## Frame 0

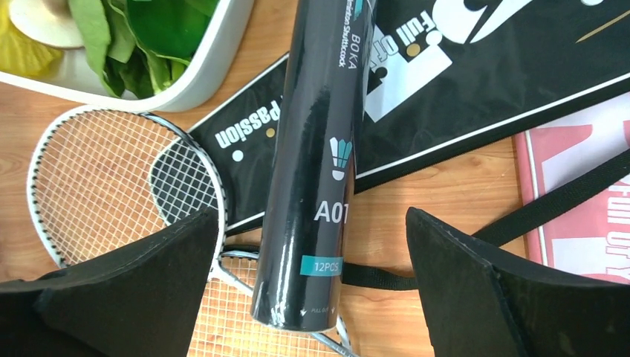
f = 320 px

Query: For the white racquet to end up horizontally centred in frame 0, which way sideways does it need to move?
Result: right
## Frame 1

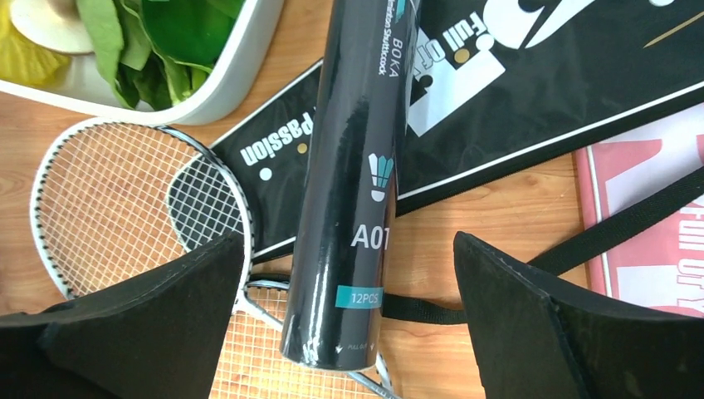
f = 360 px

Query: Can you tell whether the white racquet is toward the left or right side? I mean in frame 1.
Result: left
